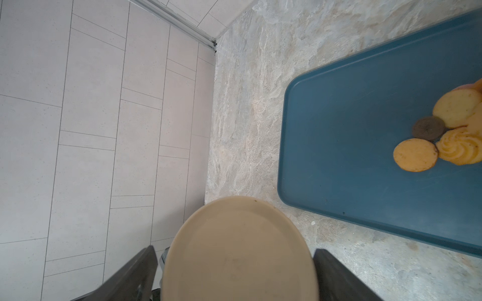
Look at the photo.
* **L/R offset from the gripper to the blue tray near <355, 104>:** 21.3 centimeters right
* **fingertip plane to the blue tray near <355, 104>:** 24.6 centimeters
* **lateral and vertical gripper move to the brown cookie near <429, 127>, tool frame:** 25.8 centimeters right / 2.5 centimeters up
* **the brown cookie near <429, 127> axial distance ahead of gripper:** 15.8 centimeters
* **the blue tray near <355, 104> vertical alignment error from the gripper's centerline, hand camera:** 3.6 centimeters up
